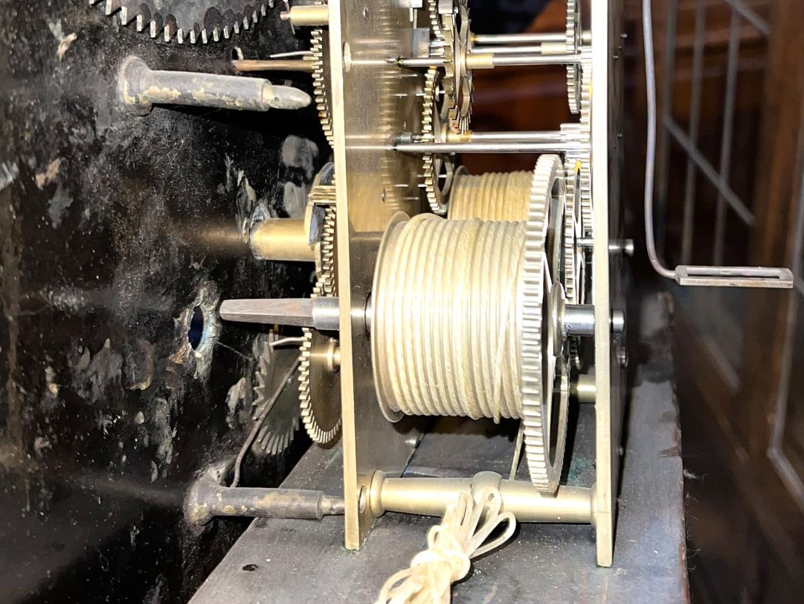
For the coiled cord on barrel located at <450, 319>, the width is 0.035 m.
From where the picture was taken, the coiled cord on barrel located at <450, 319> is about 0.351 m away.
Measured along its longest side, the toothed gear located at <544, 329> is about 0.078 m.
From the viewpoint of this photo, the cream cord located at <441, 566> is 0.324 m away.
